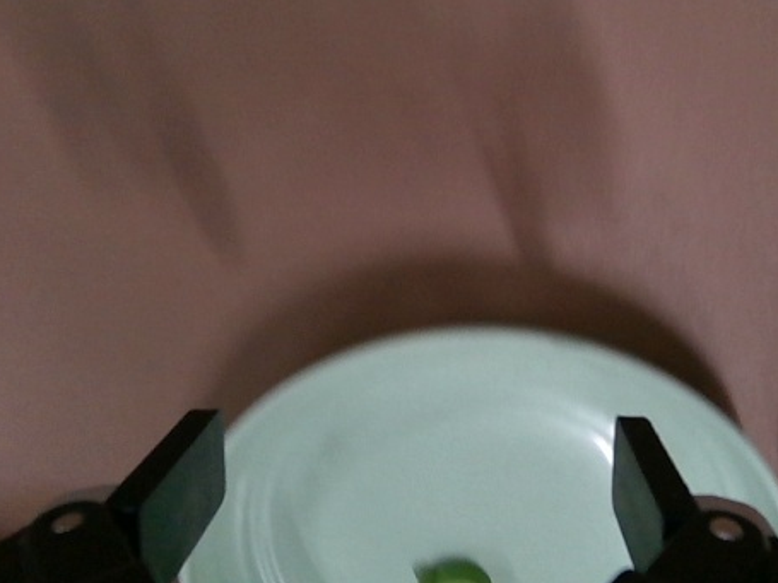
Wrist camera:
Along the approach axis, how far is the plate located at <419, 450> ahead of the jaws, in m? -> 0.048 metres
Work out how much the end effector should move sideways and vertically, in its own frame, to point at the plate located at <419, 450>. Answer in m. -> left by 0.003 metres, then down by 0.024 metres
